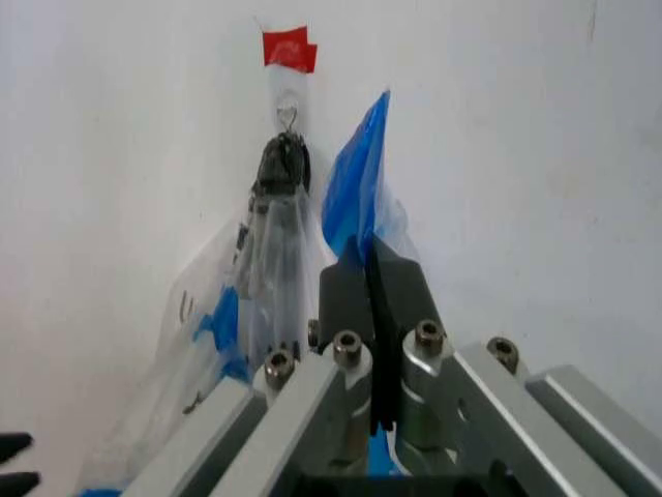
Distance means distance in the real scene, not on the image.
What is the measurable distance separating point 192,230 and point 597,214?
0.42 metres

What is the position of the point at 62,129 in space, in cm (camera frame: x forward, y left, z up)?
(46.6, 37.2, 12.6)

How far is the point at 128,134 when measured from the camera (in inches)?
16.88

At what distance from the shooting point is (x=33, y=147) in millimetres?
491

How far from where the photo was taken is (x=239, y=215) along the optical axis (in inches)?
15.34

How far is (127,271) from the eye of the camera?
0.47 m

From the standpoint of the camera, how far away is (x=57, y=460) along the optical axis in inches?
24.35

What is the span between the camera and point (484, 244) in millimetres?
317

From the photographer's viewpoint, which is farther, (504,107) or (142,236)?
(142,236)

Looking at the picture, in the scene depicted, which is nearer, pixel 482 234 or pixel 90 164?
pixel 482 234

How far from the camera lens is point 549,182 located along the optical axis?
29.1 cm

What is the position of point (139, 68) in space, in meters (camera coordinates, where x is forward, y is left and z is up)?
(0.405, 0.230, 0.165)

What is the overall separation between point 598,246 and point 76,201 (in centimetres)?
63.3

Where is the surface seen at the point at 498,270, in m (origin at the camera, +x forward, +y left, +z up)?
(0.317, -0.162, -0.015)

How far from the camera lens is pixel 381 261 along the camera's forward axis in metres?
0.12

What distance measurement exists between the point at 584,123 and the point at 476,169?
0.09 meters

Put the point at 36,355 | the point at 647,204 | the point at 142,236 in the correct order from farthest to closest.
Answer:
the point at 36,355, the point at 142,236, the point at 647,204

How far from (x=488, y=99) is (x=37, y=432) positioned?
2.755 ft

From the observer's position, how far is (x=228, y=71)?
1.210 ft

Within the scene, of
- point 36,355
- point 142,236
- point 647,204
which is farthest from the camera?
point 36,355

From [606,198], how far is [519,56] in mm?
116

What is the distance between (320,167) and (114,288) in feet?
1.15

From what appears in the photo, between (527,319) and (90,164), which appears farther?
(90,164)
